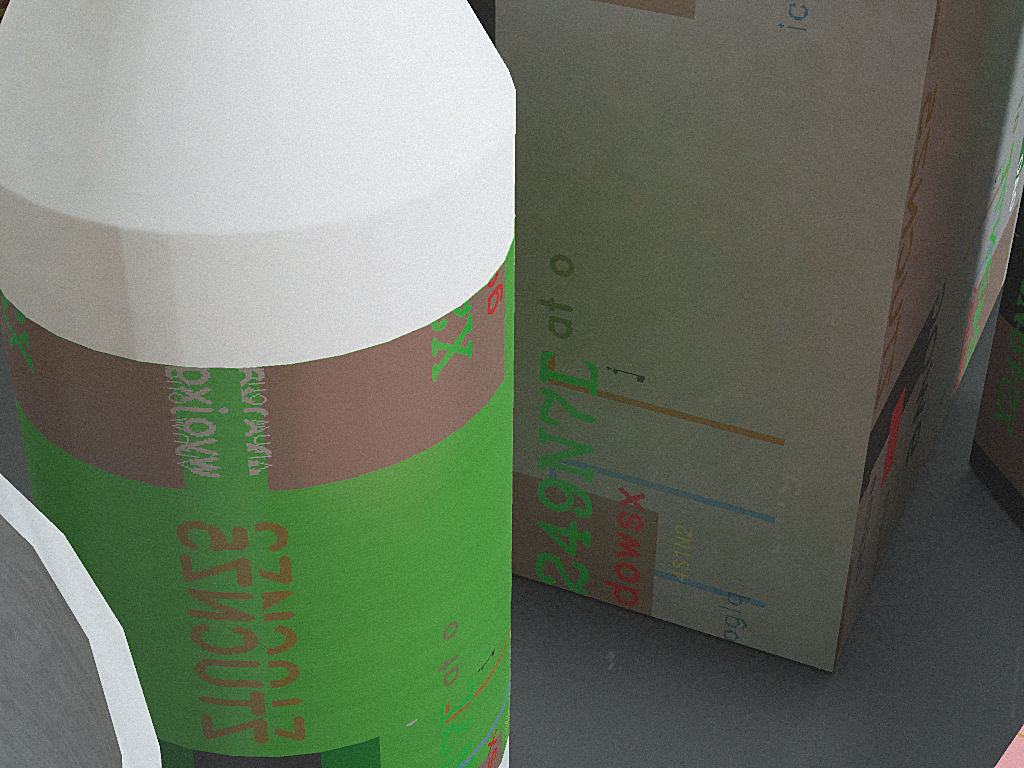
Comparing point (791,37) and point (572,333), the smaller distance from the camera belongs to point (791,37).
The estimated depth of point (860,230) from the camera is two hundred thirty-seven millimetres.
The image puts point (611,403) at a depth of two hundred seventy-one millimetres.
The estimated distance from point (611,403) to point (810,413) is thirty-two millimetres.
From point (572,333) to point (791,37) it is sixty-one millimetres.
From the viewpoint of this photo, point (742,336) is two hundred fifty-four millimetres away.
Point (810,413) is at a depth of two hundred fifty-six millimetres.
